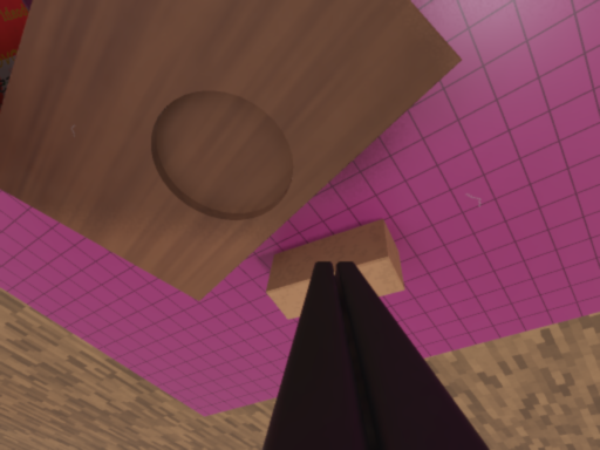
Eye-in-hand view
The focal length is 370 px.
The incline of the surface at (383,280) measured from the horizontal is 0 deg.
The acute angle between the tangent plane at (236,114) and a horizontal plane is 0 deg.
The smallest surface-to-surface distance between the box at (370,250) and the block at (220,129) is 2.3 centimetres.
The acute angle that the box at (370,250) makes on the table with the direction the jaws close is 28 deg.
